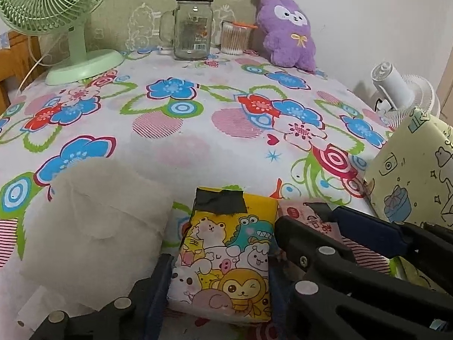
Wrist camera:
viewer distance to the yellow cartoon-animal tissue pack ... 113 mm
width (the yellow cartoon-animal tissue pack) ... 45 mm
